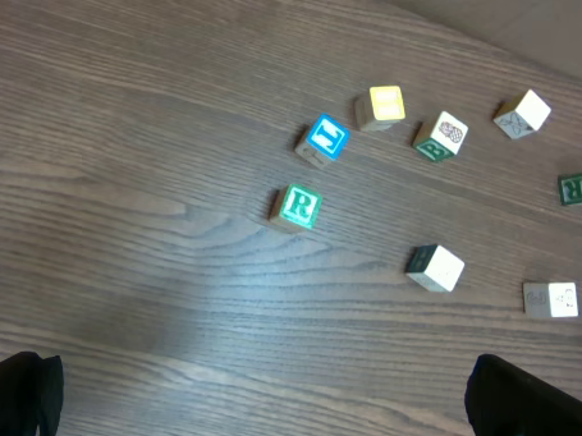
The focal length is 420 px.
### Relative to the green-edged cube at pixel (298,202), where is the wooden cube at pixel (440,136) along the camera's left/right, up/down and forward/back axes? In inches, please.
right 5.2; up 2.5; forward 1.5

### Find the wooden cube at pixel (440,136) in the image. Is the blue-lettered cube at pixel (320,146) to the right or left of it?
left

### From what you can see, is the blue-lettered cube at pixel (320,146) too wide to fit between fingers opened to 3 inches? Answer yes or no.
no

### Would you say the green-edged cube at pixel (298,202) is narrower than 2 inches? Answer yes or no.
yes

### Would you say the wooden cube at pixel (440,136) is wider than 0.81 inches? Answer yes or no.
yes

